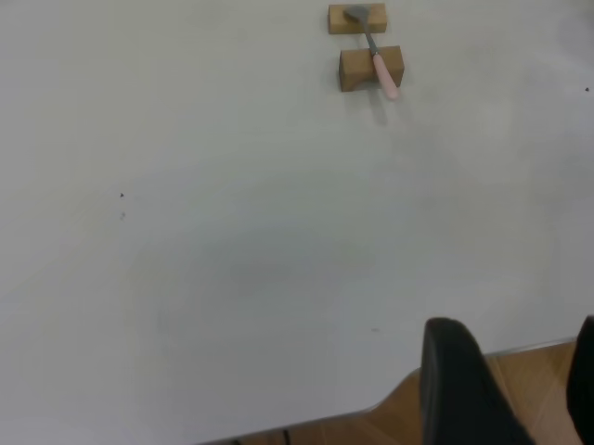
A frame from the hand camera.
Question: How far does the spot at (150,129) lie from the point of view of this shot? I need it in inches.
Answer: 22.5

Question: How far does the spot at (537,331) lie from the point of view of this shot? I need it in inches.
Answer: 18.9

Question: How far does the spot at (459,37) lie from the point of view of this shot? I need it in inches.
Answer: 24.6

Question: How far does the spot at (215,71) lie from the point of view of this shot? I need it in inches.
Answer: 23.7

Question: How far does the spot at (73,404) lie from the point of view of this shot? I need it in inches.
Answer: 17.9

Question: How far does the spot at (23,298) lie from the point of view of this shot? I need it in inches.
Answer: 19.4

